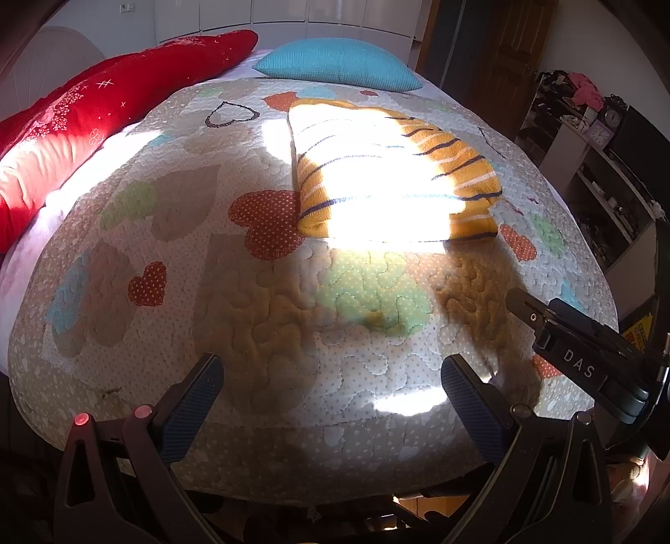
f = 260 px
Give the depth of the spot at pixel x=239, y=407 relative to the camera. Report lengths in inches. Around 5.5 inches
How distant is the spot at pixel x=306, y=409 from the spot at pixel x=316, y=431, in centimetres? Around 1.6 centimetres
